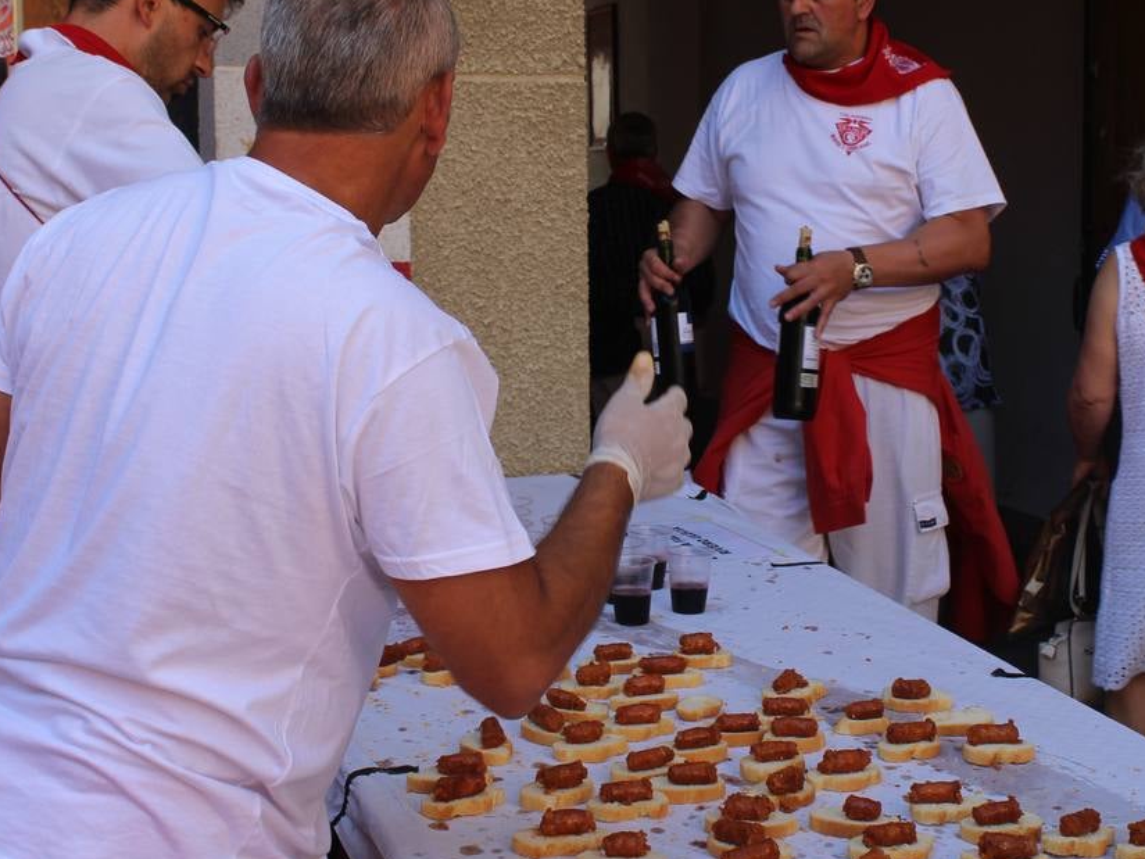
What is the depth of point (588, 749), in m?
2.56
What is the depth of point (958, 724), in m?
2.58
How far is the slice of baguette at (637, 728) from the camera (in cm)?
262.3
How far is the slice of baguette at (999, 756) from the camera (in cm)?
246.7
